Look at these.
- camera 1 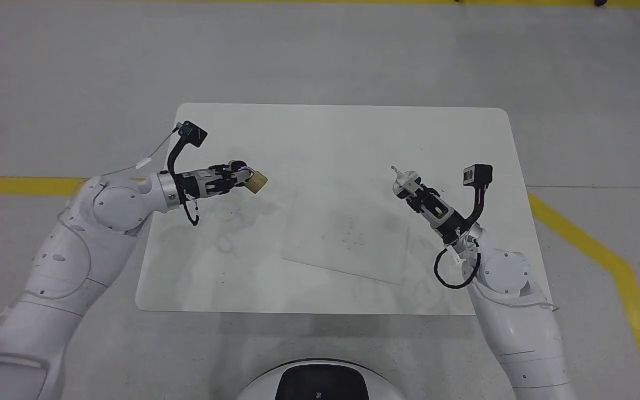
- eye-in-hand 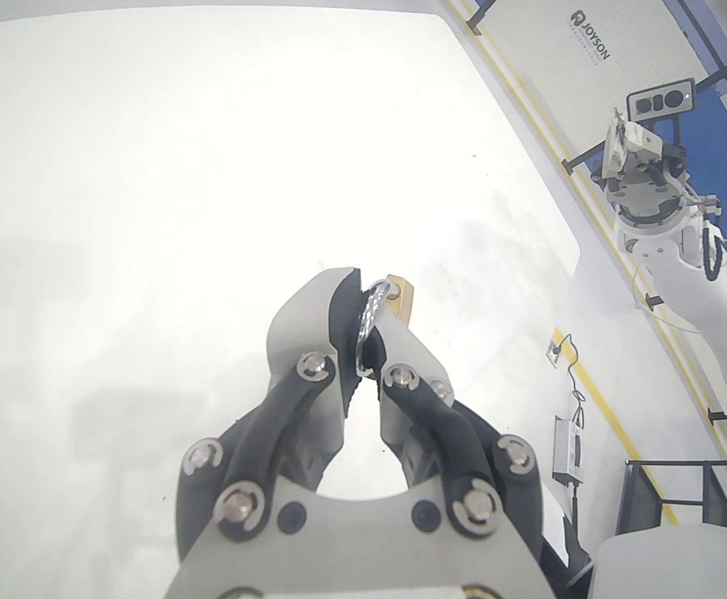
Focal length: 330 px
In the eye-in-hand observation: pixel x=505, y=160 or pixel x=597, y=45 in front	pixel x=505, y=160
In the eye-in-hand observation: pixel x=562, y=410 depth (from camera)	62.8 inches
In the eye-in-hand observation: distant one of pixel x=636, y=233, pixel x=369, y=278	pixel x=636, y=233
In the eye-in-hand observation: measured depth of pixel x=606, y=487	62.5 inches
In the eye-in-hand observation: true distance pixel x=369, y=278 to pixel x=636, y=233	14.1 inches
